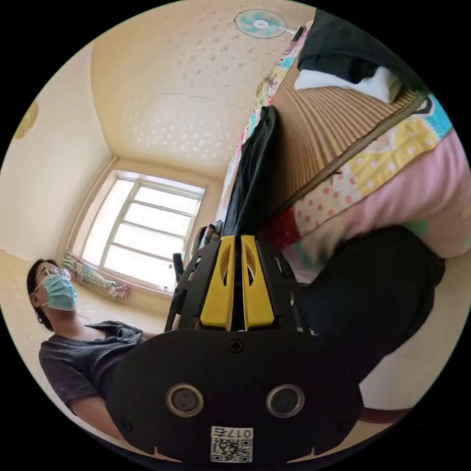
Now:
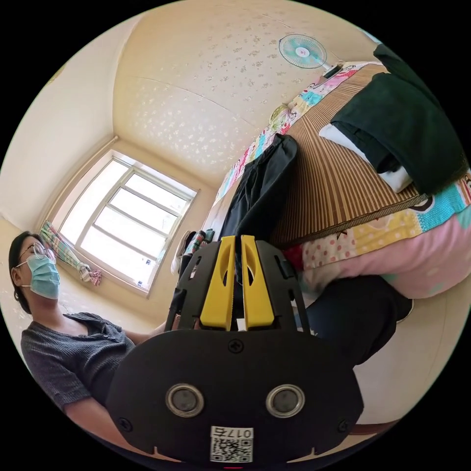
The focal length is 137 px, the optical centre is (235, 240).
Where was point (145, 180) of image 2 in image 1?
[153, 190]
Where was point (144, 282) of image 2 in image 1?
[170, 286]
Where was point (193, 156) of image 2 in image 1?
[192, 155]
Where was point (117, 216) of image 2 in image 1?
[134, 230]
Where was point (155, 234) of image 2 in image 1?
[173, 239]
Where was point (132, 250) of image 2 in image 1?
[154, 257]
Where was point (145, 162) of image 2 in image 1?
[149, 172]
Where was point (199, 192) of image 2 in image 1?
[207, 188]
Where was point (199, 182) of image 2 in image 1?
[205, 179]
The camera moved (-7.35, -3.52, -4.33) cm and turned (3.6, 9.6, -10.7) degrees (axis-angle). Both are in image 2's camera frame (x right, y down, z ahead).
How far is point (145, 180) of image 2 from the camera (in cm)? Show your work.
In image 1: (153, 190)
Lens distortion: too large to triangulate
Depth ≈ 209.0 cm
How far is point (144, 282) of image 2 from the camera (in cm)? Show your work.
In image 1: (170, 286)
Lens distortion: too large to triangulate
Depth ≈ 167.1 cm
